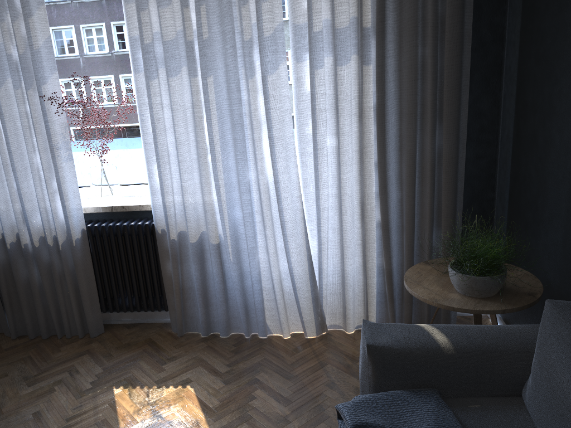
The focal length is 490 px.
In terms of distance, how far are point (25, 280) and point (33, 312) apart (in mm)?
225

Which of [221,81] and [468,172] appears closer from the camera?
[221,81]

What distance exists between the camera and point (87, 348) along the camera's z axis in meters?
3.09

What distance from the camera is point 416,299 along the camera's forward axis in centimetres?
301

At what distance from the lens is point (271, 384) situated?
2.61 meters

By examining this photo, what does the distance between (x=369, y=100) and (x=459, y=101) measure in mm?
477

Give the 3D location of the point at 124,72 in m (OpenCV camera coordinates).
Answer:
(-1.02, -0.94, 3.12)

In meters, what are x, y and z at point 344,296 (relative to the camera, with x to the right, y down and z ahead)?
(0.36, 0.46, 3.01)

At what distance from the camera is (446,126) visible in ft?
8.74

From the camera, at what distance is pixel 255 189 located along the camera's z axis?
285 cm

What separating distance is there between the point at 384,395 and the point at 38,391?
195 centimetres

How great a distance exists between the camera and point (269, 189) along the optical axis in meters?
2.85

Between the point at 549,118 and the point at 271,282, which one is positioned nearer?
the point at 549,118

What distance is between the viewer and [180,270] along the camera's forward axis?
120 inches

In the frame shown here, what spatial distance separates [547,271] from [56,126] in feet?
8.88

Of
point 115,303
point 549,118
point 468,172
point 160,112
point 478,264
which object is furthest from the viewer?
point 115,303

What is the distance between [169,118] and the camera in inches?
110

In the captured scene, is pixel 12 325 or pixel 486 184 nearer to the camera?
pixel 486 184

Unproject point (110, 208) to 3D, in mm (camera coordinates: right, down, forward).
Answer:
(-1100, -83, 3111)

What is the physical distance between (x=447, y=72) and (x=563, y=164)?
2.58ft

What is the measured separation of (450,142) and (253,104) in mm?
1088

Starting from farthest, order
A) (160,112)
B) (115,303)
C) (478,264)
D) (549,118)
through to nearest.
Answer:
(115,303)
(160,112)
(549,118)
(478,264)

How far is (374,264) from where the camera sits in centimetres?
292
